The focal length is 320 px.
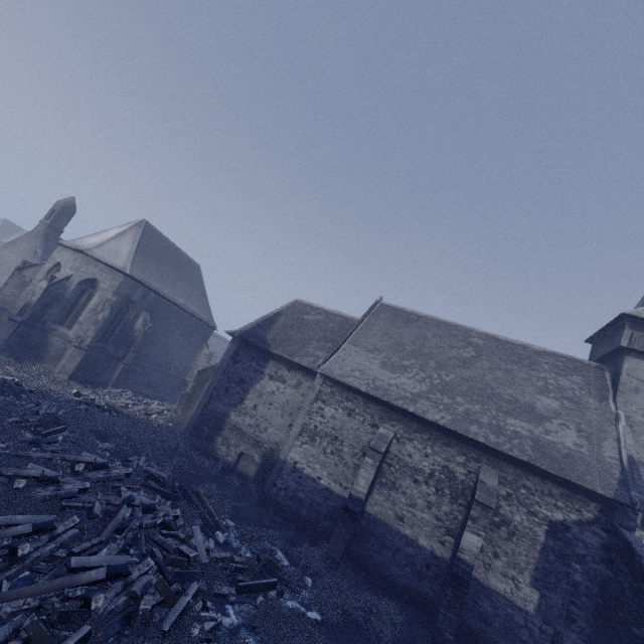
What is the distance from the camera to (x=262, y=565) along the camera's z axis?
9359mm

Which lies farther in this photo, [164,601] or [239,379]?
[239,379]

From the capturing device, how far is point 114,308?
21.7 m

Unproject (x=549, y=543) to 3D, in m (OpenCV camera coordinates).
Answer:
(8.29, 8.07, 11.71)

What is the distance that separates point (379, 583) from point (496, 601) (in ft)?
13.7

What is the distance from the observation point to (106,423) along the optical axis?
16.1 metres

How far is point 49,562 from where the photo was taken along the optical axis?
661cm

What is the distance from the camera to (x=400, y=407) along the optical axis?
1474 centimetres

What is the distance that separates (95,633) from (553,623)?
1382 centimetres

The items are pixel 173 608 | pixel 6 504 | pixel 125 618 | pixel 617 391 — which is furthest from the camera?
pixel 617 391

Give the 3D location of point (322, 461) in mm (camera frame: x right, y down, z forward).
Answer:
(24, 6634, 15328)

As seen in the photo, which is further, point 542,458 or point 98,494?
point 542,458

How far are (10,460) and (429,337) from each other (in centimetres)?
1804

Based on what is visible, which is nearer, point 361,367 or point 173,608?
point 173,608

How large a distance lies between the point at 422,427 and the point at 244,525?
8.33 meters

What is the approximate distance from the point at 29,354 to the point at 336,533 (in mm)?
20309

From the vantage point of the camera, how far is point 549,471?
12109 mm

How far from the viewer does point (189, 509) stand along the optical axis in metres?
10.9

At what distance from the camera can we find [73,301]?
20.7 metres

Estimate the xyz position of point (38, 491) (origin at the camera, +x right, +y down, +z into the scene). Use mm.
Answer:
(-7285, 4361, 8281)

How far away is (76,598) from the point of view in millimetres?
5602

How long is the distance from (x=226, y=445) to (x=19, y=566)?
476 inches

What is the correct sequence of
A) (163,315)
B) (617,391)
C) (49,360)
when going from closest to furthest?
1. (617,391)
2. (49,360)
3. (163,315)
